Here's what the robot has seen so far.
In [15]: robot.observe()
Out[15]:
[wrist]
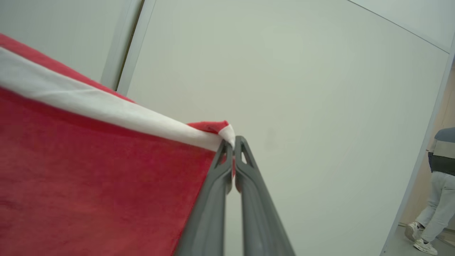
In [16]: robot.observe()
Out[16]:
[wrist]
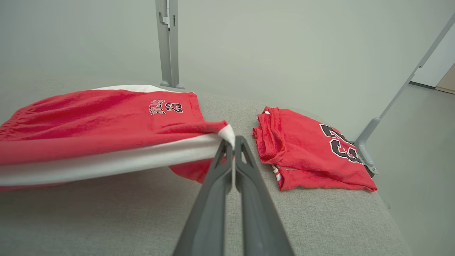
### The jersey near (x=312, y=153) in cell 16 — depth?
31 centimeters

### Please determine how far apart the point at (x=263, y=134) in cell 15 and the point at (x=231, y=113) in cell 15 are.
12 centimeters

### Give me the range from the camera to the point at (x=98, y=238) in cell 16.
18 centimeters

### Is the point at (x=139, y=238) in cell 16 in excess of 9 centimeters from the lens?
yes

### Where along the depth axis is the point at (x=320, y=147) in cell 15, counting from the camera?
56 centimeters

